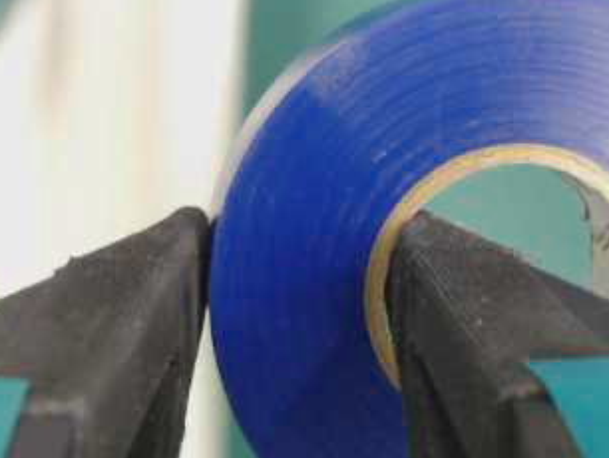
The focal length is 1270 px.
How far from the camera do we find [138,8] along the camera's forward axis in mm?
240

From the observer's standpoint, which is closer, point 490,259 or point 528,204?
point 490,259

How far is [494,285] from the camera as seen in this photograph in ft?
0.352

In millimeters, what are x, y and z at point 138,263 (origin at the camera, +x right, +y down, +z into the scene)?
(-16, 3, 120)

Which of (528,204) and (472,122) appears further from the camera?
(528,204)

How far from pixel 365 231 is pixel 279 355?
0.016 meters

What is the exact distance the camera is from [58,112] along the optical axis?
9.45 inches

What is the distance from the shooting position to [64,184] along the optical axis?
240 millimetres

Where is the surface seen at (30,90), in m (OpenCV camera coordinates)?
(-0.052, -0.026, 0.240)

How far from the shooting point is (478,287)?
0.107m

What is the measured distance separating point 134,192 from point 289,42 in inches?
1.61

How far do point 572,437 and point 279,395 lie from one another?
0.063 meters

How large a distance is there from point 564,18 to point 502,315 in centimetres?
4.3

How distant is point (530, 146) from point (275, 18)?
11.7 cm

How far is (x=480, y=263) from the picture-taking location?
112 mm

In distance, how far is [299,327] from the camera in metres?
0.135

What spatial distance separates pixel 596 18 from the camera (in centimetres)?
13.0

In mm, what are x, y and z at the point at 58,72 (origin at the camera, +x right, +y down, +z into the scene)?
(-47, -30, 240)

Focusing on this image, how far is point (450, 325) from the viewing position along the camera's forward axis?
0.101 meters

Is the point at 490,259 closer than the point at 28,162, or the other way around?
the point at 490,259

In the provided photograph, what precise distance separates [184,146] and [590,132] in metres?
0.085
